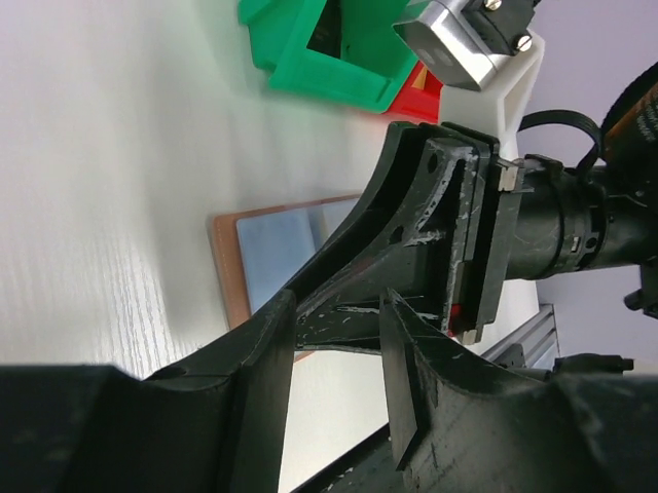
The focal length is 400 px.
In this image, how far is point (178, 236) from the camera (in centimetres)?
22.0

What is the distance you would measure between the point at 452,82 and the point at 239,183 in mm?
141

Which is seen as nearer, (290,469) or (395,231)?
(395,231)

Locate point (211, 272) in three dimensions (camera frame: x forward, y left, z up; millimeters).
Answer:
(232, 71, -15)

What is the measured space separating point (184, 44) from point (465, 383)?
0.805ft

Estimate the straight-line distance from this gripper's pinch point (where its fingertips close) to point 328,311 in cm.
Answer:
3.7

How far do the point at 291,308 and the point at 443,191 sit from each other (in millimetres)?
75

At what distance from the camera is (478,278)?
0.578 ft

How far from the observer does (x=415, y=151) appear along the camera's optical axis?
0.20m

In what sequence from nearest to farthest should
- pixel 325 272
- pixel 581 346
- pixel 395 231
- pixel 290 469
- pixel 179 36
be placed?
pixel 395 231 → pixel 325 272 → pixel 179 36 → pixel 290 469 → pixel 581 346

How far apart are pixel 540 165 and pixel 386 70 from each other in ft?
0.55

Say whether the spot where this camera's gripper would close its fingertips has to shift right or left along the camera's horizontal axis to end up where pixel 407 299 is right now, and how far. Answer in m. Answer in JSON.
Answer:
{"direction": "right", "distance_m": 0.033}

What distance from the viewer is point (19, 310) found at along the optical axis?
16.5cm

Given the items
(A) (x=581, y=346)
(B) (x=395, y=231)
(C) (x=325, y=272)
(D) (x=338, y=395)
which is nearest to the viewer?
(B) (x=395, y=231)

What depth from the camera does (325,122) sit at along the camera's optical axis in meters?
0.32

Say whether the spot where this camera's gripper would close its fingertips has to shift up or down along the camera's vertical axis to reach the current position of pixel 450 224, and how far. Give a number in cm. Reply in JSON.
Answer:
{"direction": "up", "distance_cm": 2.9}

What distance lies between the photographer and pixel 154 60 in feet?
0.72

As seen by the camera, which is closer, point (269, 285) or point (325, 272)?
point (325, 272)

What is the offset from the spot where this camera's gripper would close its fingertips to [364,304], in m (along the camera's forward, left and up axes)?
(0.036, -0.013, -0.007)

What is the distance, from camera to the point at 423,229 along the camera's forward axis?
16.8cm

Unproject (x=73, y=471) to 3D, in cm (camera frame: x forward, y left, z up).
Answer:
(3.1, 2.0, -1.8)

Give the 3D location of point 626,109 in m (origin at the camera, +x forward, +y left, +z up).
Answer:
(0.184, -0.136, 0.064)

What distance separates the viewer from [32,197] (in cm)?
17.2

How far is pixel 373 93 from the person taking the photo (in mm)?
311

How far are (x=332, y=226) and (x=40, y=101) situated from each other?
0.622 feet

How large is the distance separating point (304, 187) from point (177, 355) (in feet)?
0.48

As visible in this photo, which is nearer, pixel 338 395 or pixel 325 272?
pixel 325 272
